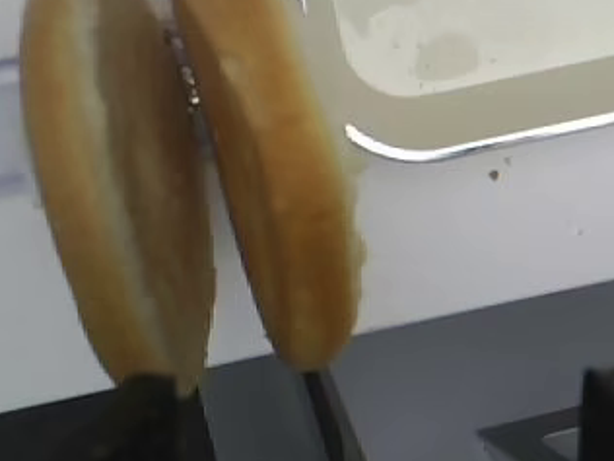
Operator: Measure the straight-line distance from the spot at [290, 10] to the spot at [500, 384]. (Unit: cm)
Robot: 42.1 centimetres
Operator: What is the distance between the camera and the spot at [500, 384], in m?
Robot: 0.551 metres
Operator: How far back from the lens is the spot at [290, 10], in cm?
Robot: 16.8 centimetres
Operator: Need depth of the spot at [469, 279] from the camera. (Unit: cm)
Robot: 28.3 centimetres
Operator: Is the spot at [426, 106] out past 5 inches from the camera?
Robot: Yes
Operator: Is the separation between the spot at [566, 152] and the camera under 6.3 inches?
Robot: No
